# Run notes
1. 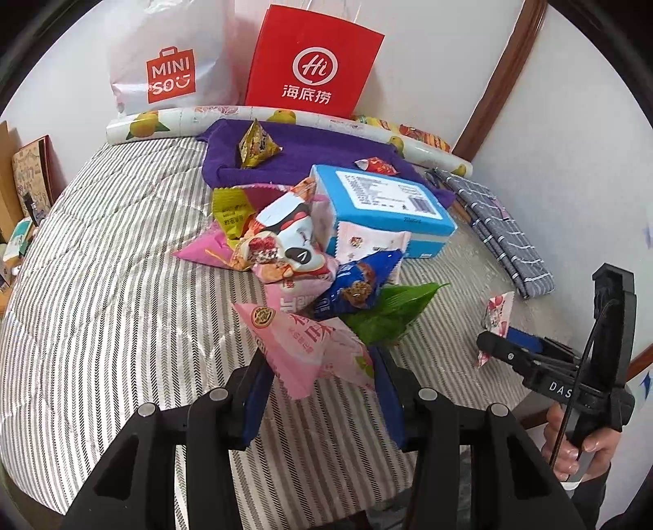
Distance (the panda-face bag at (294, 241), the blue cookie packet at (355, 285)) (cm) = 5.3
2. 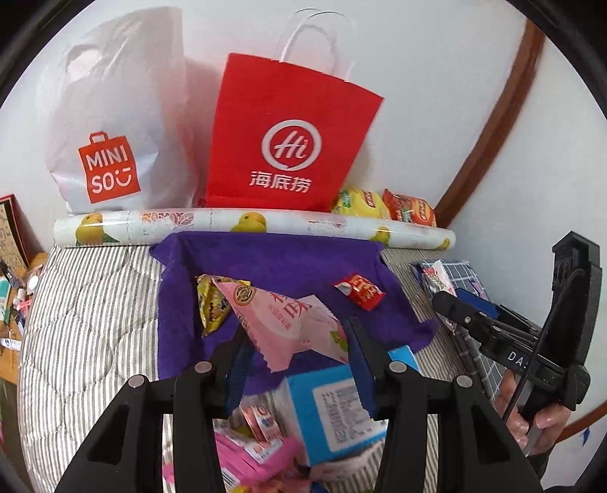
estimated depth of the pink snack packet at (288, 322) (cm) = 9.8
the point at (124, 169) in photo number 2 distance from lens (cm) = 22.4
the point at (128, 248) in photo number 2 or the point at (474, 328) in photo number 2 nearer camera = point at (474, 328) in photo number 2
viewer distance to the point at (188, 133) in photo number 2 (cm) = 28.2
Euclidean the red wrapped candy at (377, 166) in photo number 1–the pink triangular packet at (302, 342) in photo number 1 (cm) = 37.2
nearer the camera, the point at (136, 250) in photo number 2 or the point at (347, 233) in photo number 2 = point at (136, 250) in photo number 2
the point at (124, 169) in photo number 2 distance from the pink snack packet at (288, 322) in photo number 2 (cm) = 29.8
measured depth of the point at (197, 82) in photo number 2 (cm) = 26.7
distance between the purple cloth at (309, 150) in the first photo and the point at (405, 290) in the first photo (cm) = 33.5
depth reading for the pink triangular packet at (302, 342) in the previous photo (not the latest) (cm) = 10.0
